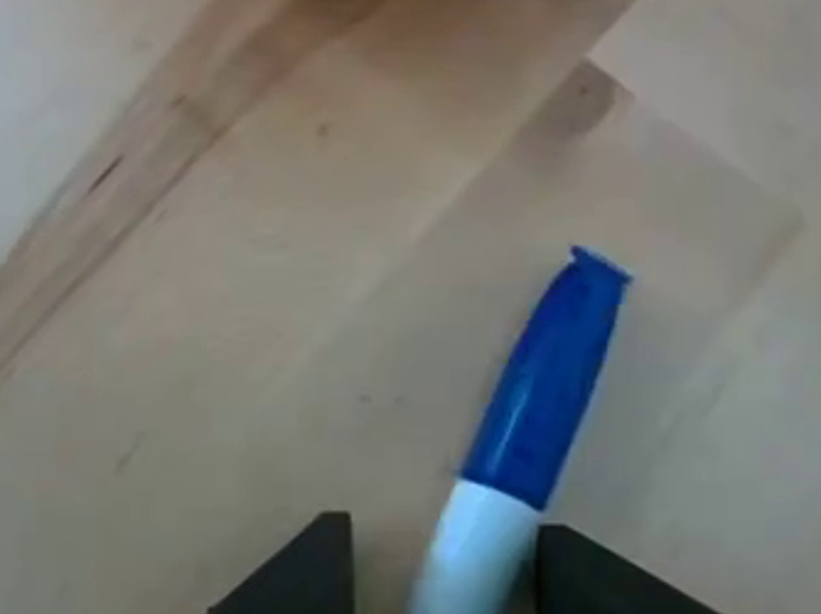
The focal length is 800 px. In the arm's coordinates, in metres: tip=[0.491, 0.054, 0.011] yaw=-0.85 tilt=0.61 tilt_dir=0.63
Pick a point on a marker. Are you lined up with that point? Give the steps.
Marker: at (542, 401)
Where the gripper would land if lowered straight down: (451, 558)
Offset right in the image ~ 0.009 m
Offset up in the image ~ 0.018 m
Image right, in the arm's axes = (cos(yaw), sin(yaw)) = (cos(-0.85), sin(-0.85)) = (0.660, -0.751)
Image up, in the arm's axes = (-sin(yaw), cos(yaw)) = (0.751, 0.660)
Move = offset right * image right + offset up * image up = 0.009 * (0.660, -0.751) + 0.018 * (0.751, 0.660) = (0.019, 0.005) m
Goal = tip + move = (0.491, 0.054) + (0.019, 0.005) = (0.510, 0.059) m
Length of the move = sqrt(0.019**2 + 0.005**2) = 0.01965 m
Lined up (within 0.02 m)? 0.01965 < 0.02, so yes
